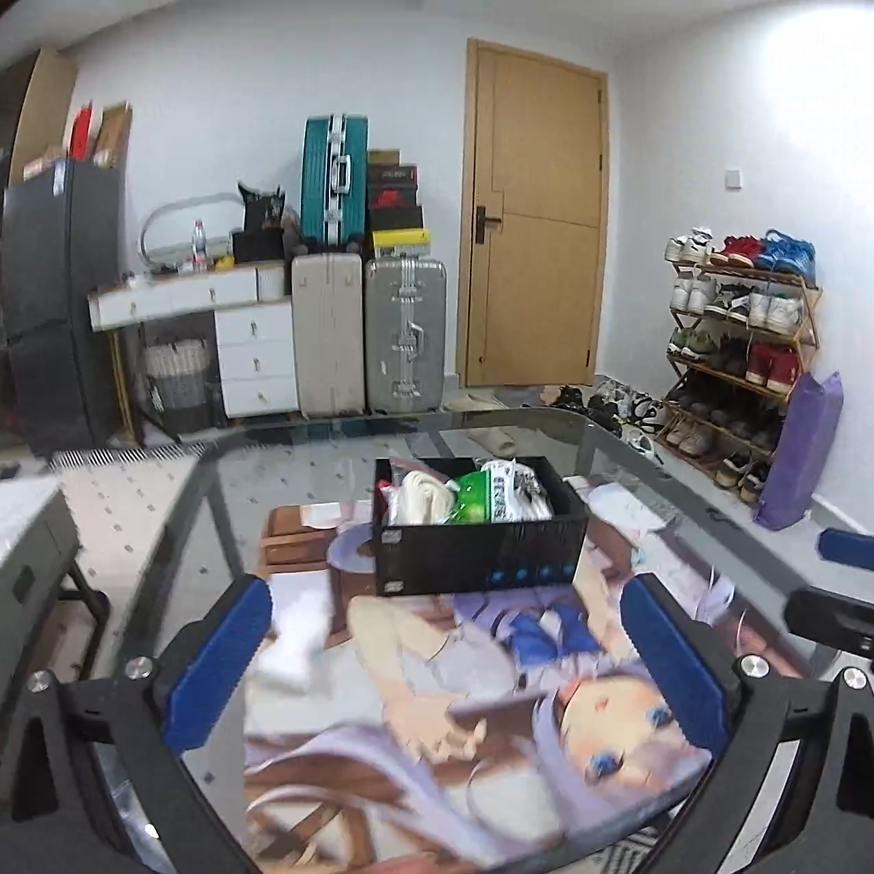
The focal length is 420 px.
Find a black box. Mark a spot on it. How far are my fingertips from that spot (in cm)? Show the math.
Where the fingertips would meet: pixel (446, 564), depth ≈ 13.1 cm
Black box: pixel (416, 560), depth ≈ 32.0 cm
Forward = object depth − fingertip depth = 32.0 − 13.1 = 18.9 cm
Right of the fingertips ≈ -2.3 cm
Down from the fingertips ≈ 4.8 cm
Straight-line distance = √(forward² + right² + down²) = √(18.9² + (-2.3)² + 4.8²) = 19.6 cm
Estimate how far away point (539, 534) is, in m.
0.33
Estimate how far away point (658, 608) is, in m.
0.09
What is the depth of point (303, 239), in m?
1.50
